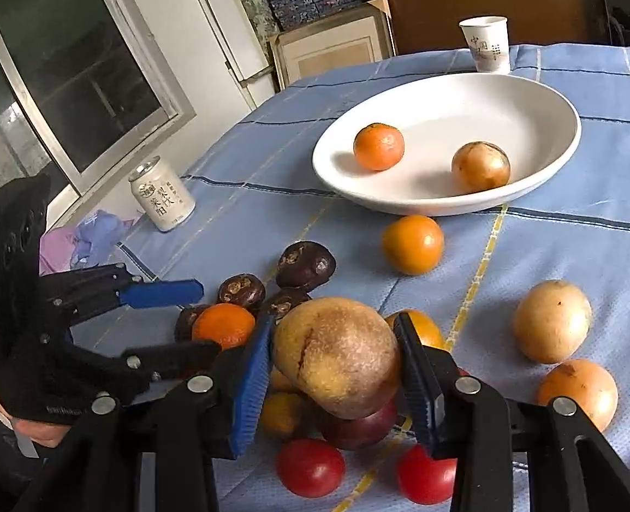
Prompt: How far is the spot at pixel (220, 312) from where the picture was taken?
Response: 8.2 in

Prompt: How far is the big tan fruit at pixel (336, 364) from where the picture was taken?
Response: 3.6 in

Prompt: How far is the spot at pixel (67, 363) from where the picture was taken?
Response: 5.2 in

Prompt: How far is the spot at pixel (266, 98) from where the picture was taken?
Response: 62.5 in

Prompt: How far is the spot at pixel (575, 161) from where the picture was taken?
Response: 8.4 in

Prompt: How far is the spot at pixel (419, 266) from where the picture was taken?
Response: 7.8 in

